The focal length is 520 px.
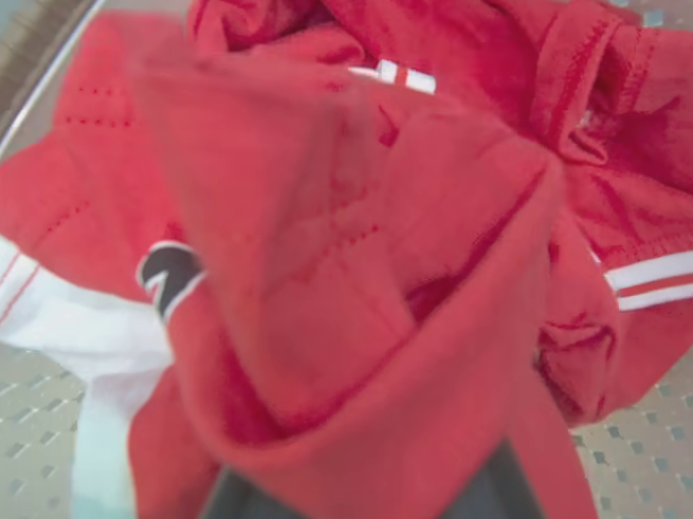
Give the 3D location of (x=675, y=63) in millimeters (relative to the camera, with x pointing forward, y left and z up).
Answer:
(141, -97, 58)

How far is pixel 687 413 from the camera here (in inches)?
6.00

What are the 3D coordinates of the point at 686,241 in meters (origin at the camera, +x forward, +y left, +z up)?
(0.136, -0.094, 0.005)

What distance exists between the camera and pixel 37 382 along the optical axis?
0.686ft

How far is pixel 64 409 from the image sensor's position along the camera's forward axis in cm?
22.0

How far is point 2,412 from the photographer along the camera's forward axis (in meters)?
0.20

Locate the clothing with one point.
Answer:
(361, 295)

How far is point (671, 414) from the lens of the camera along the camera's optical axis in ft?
0.51

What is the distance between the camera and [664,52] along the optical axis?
0.14 meters

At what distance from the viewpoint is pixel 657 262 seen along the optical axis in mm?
137

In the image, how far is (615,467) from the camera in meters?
0.17
